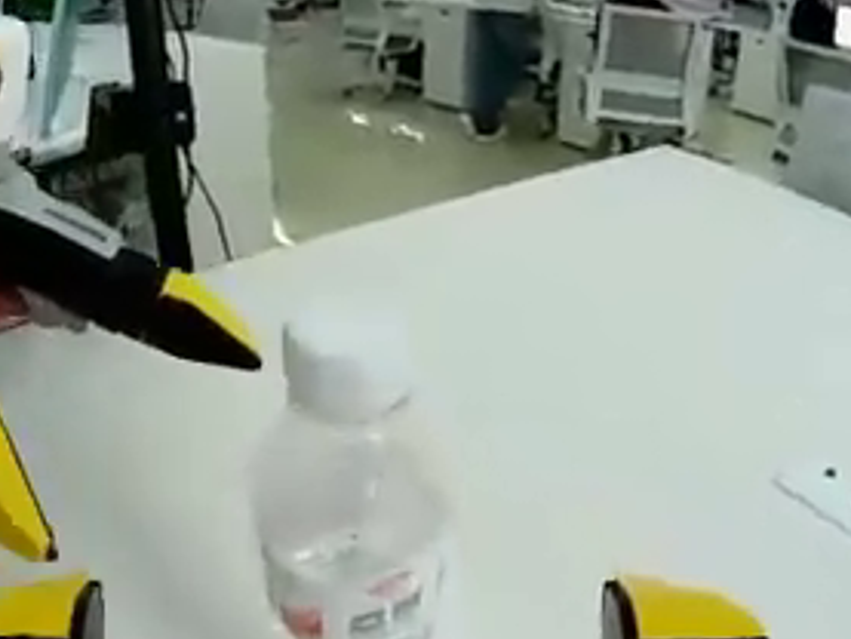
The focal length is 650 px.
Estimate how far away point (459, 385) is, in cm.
41.6
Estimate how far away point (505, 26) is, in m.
3.40
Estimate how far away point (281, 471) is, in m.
0.17
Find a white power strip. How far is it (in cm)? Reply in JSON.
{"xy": [846, 502], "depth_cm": 28.8}
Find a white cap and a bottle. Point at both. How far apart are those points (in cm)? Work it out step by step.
White cap: at (348, 364), depth ≈ 14.5 cm
Bottle: at (348, 502), depth ≈ 15.9 cm
Offset in the image plane ≈ 3.7 cm
Depth offset = 15.9 − 14.5 = 1.4 cm
Straight-line distance = √(offset in the image plane² + depth offset²) = √(3.7² + 1.4²) = 4.0 cm
